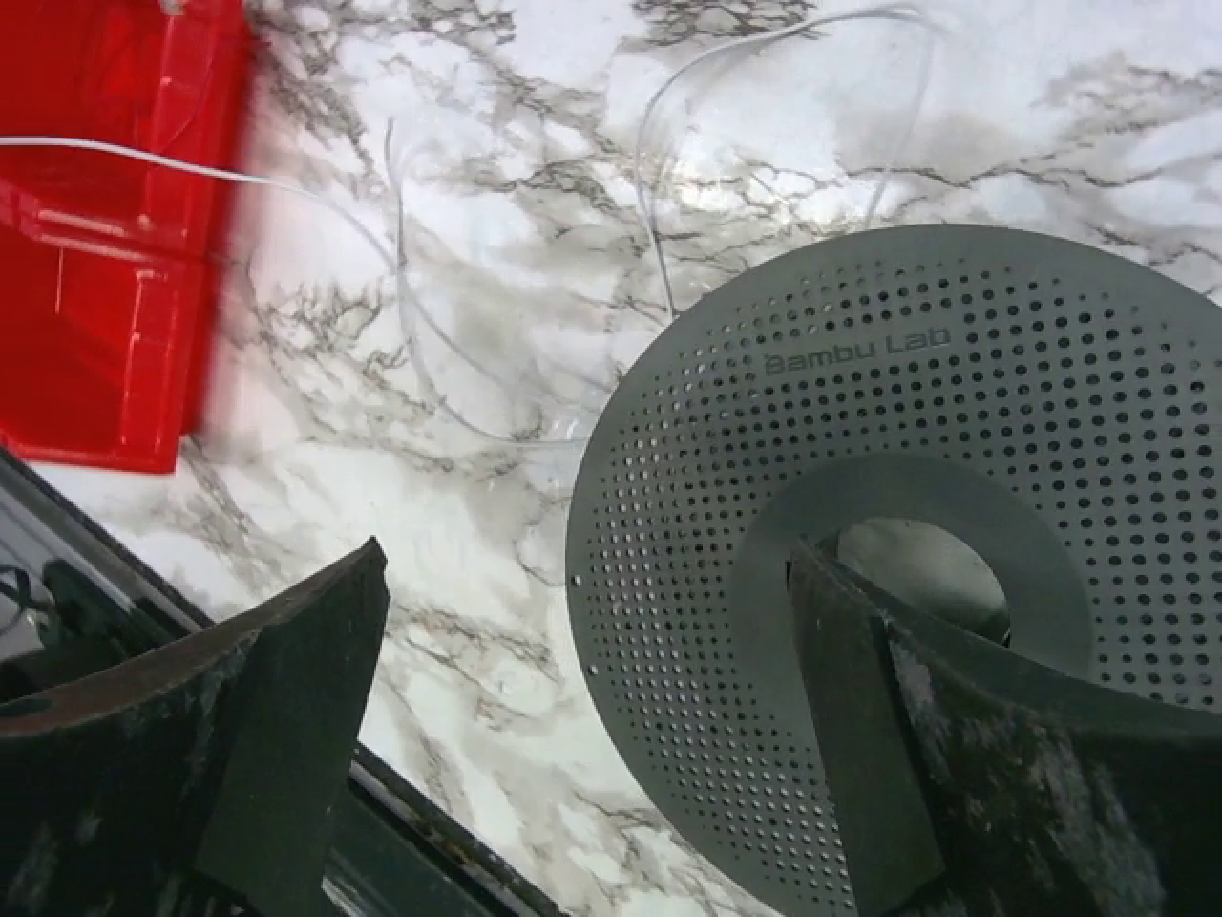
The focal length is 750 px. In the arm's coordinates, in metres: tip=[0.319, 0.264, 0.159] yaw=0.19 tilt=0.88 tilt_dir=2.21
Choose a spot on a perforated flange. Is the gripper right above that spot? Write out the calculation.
Perforated flange: pixel (1003, 386)
Where the gripper would land: (715, 507)
Gap right in the image ≈ 0.072 m
Gap up in the image ≈ 0.033 m
Image right, in the arm's axes = (cos(yaw), sin(yaw)) = (cos(0.19), sin(0.19)) = (0.982, 0.189)
Image up, in the arm's axes = (-sin(yaw), cos(yaw)) = (-0.189, 0.982)
Move = gap right * image right + gap up * image up = 0.072 * (0.982, 0.189) + 0.033 * (-0.189, 0.982) = (0.064, 0.046) m
Goal = tip + move = (0.319, 0.264) + (0.064, 0.046) = (0.383, 0.310) m
Distance to move = sqrt(0.064^2 + 0.046^2) = 0.079 m
Lined up (within 0.02 m)? 0.079 >= 0.02, so no
